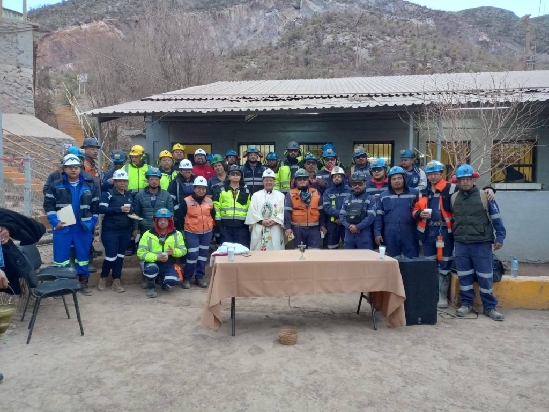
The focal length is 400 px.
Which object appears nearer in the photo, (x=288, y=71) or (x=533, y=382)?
(x=533, y=382)

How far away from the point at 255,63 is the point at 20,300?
1438 inches

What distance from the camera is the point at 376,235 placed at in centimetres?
616

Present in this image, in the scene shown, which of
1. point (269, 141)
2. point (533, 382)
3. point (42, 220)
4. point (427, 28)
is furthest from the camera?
point (427, 28)

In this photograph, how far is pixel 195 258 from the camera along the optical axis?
6.83 m

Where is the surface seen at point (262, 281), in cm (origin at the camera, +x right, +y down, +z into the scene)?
(-14, 91, 479)

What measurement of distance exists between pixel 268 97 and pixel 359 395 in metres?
7.69

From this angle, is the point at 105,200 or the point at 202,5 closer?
the point at 105,200

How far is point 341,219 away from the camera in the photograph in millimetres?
6520

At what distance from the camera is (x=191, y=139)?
11273 mm

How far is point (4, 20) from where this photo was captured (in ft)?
49.9

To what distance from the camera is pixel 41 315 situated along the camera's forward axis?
217 inches

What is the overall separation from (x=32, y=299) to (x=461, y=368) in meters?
5.89

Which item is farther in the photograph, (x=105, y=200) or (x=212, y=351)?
(x=105, y=200)

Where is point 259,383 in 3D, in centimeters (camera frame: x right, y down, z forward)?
(-14, 164, 370)

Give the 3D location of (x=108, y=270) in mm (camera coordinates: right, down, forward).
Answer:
(-2795, 1085, 6711)

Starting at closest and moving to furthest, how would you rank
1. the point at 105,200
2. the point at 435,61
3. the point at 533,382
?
the point at 533,382 < the point at 105,200 < the point at 435,61

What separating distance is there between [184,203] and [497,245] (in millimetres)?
4763

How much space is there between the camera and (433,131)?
31.6 ft

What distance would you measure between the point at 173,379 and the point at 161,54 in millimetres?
22388

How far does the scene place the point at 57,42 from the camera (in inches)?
1667

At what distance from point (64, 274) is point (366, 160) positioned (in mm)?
5359

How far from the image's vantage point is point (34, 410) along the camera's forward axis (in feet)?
10.8
